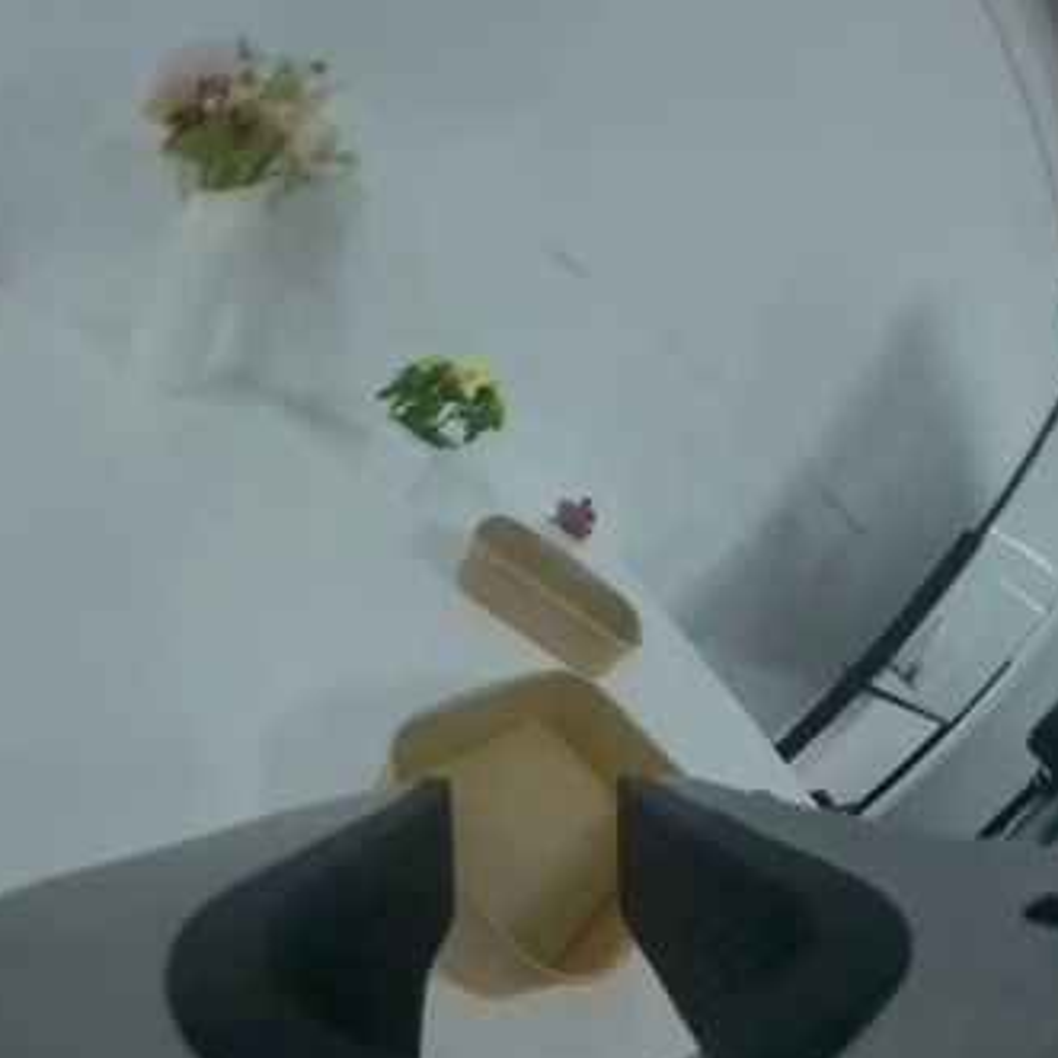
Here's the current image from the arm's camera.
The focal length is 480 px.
A grasp on the small green plant requires a jaw opening of about 10 cm.
The small green plant sits 43 cm from the camera.
The vase has a depth from the camera of 33 cm.
